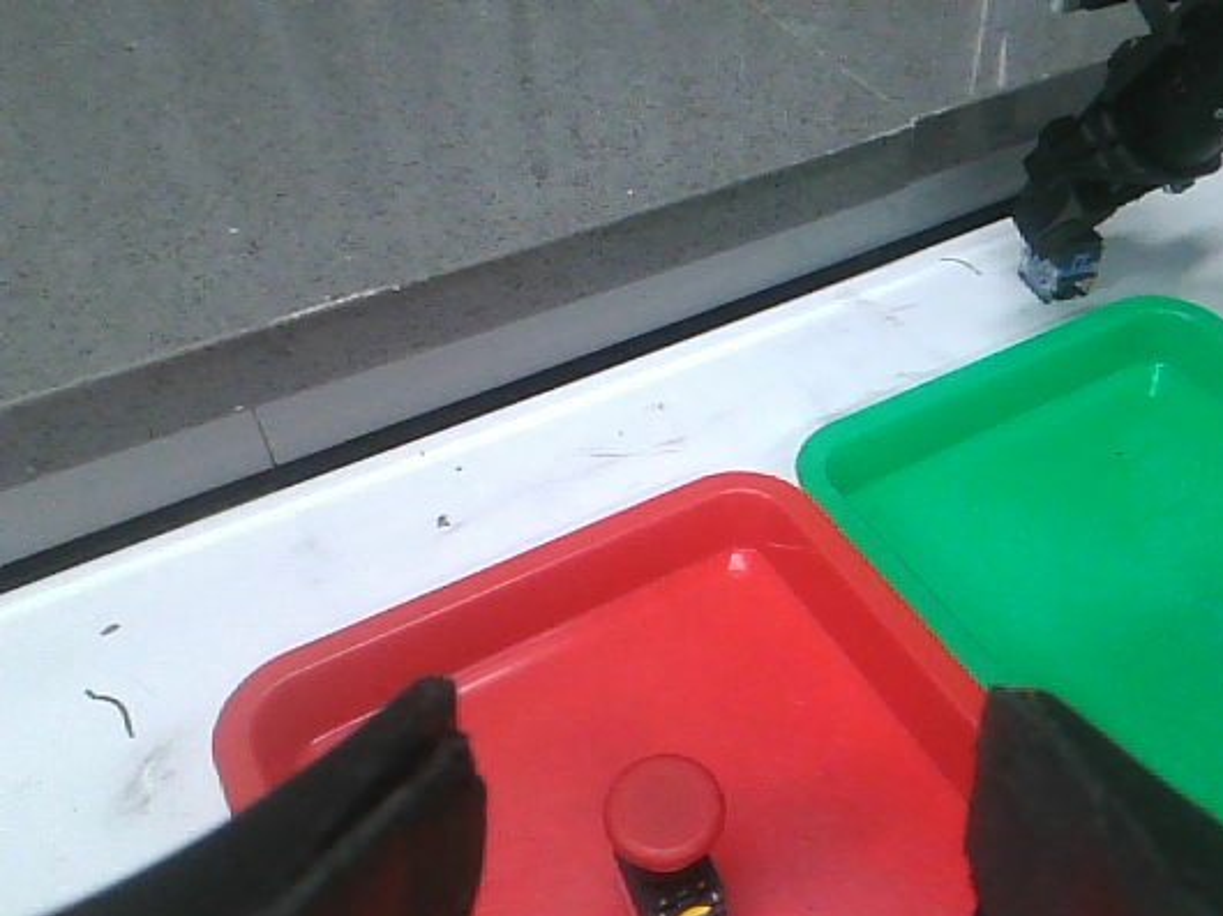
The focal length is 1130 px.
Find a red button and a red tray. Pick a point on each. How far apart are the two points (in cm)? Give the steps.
Red button: pixel (663, 801), depth ≈ 35.4 cm
Red tray: pixel (709, 624), depth ≈ 49.9 cm
Difference in the image plane ≈ 4.1 cm
Depth difference = 49.9 - 35.4 = 14.5 cm
Total distance = √(difference in the image plane² + depth difference²) = √(4.1² + 14.5²) = 15.1 cm
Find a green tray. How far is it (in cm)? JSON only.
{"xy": [1145, 529], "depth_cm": 54.0}
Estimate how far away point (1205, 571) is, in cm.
52.3
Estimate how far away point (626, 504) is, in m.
0.553
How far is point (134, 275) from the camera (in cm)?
51.7
